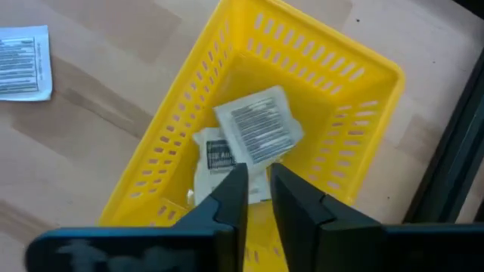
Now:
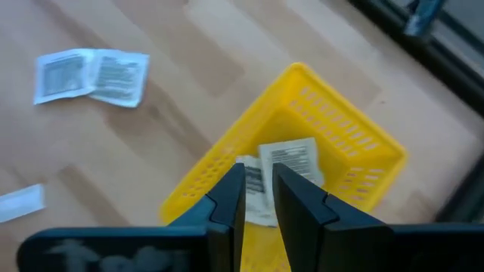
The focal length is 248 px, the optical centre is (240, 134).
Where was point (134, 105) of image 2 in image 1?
[46, 96]
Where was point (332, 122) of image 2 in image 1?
[302, 55]
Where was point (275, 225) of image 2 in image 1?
[262, 199]
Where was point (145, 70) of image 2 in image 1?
[48, 47]
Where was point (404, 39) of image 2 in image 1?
out of view
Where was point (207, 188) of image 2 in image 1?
[168, 177]
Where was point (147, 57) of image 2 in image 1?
[45, 28]
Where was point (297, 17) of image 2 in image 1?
out of view
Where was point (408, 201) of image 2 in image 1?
[409, 130]
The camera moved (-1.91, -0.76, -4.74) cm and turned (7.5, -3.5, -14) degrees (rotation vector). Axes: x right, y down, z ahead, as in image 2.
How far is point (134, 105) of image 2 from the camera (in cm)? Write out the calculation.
Same point in image 1: (46, 96)
Lens distortion: small
Without the rotation = (46, 96) rotated by (-7.5, 3.5, 14) degrees = (83, 88)
Shift in x = 83 - 134 = -51 px
Pixels from centre = 83 - 240 = -157 px
Depth = (focal length · move right - pixels from centre · move ahead) / shift = (248 · (-1.91) - (-157) · (-4.74)) / (-51) = (-473.68 - 744.18) / (-51) = -1217.86 / (-51) = 23.9 cm
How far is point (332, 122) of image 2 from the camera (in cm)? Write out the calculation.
Same point in image 1: (302, 55)
Lens distortion: small
Without the rotation = (302, 55) rotated by (-7.5, 3.5, 14) degrees = (330, 107)
Shift in y = 107 - 122 = -15 px
Pixels from centre = 107 - 134 = -27 px
Depth = (focal length · move down - pixels from centre · move ahead) / shift = (248 · (-0.76) - (-27) · (-4.74)) / (-15) = (-188.48 - 127.98) / (-15) = -316.46 / (-15) = 21.1 cm
